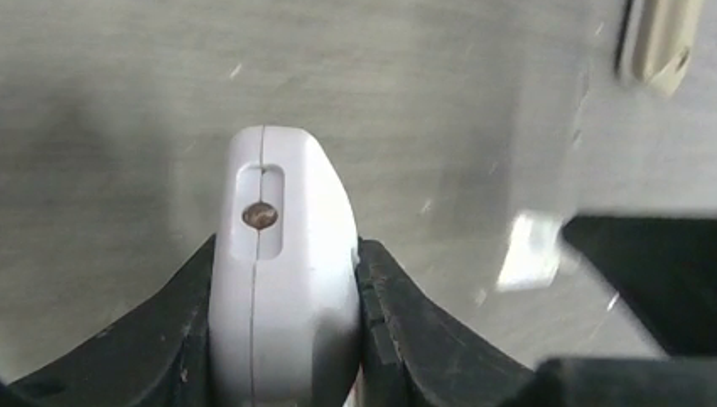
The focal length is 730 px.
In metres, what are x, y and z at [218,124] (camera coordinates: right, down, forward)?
(-0.034, -0.019, 0.172)

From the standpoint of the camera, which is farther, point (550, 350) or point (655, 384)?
point (550, 350)

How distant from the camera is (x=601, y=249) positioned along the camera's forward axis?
26.6cm

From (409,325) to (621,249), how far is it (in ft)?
0.600

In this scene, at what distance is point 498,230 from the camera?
0.296 m

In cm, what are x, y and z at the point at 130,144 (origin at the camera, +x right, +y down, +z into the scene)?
(-4.9, -1.3, 15.3)

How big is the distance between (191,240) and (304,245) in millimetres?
77

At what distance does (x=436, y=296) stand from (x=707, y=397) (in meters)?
0.234

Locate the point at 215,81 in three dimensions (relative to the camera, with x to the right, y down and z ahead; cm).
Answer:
(-3.4, -2.9, 16.8)

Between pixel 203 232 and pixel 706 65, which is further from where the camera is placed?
pixel 706 65

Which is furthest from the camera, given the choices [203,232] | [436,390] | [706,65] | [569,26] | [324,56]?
[706,65]

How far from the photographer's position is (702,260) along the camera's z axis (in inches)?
9.62

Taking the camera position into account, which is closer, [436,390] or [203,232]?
[436,390]

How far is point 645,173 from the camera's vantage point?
16.86 inches

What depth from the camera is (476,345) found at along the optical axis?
0.093m

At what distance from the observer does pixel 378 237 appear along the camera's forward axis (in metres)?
0.233

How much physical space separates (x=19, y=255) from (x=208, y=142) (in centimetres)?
5.1

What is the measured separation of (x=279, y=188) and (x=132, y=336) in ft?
0.101

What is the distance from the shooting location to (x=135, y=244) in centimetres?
15.9

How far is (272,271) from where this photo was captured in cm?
9.9

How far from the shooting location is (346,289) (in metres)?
0.107

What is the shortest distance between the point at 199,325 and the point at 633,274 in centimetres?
19.6

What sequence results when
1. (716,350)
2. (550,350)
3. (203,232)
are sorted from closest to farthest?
(203,232)
(716,350)
(550,350)
